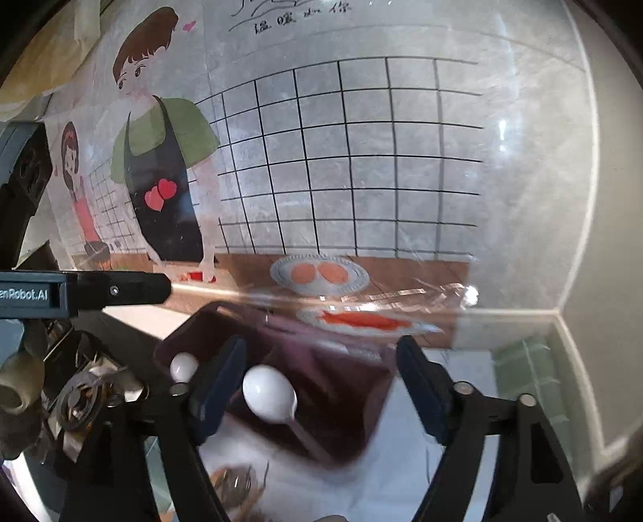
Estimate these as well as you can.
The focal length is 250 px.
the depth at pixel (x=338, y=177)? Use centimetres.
21.3
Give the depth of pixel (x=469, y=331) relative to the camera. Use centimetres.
24.2
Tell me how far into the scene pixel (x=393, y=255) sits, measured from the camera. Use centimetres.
23.9
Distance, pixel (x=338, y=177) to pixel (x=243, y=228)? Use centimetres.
12.7
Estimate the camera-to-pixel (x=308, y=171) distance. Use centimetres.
21.8
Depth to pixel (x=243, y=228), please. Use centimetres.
27.4
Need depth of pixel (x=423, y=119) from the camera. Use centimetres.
16.2
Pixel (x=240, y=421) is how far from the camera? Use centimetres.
12.6
